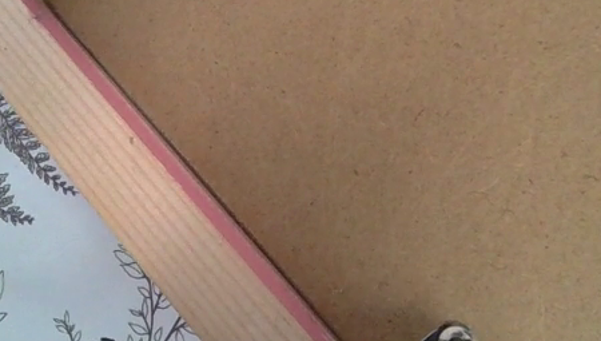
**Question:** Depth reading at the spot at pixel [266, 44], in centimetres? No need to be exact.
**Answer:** 11 centimeters

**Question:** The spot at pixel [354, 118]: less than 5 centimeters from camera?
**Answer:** Nope

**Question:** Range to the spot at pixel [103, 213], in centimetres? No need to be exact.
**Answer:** 10 centimeters

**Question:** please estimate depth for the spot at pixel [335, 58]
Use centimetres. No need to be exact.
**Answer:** 11 centimeters

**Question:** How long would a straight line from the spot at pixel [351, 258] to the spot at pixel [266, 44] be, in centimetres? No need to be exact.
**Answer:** 4 centimeters

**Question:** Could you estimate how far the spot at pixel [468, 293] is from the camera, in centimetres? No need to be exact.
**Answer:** 10 centimeters

